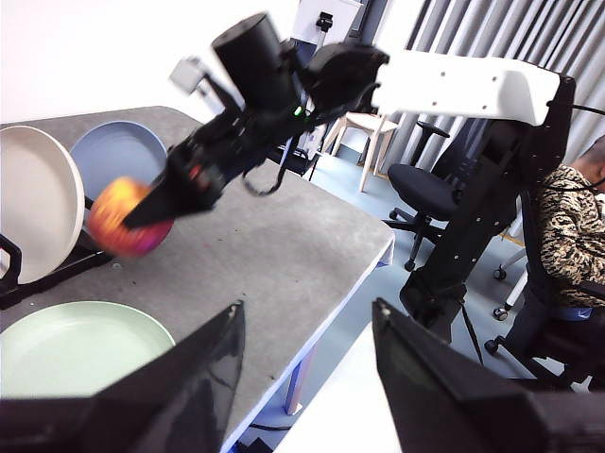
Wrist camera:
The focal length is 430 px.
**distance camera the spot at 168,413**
7.7 cm.

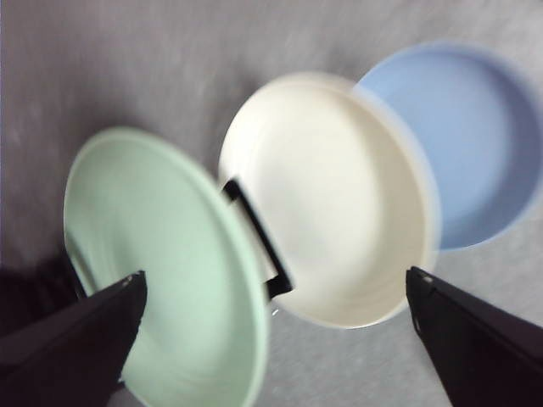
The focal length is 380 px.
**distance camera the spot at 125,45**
43.0 cm.

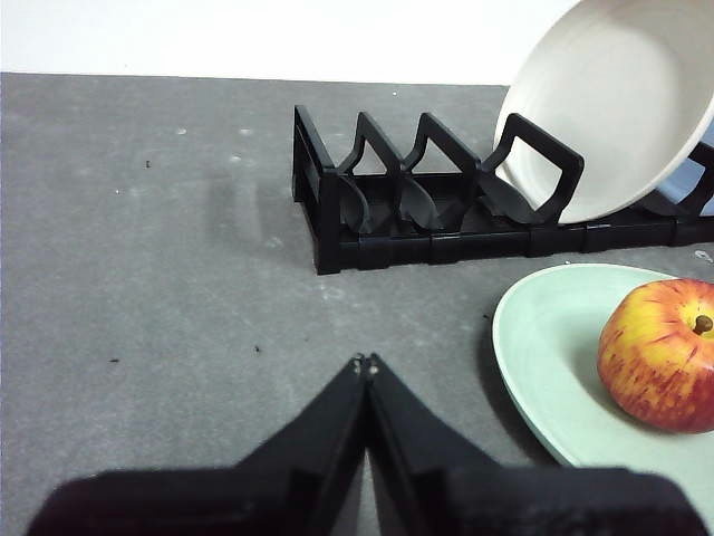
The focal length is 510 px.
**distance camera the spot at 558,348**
30.7 cm.

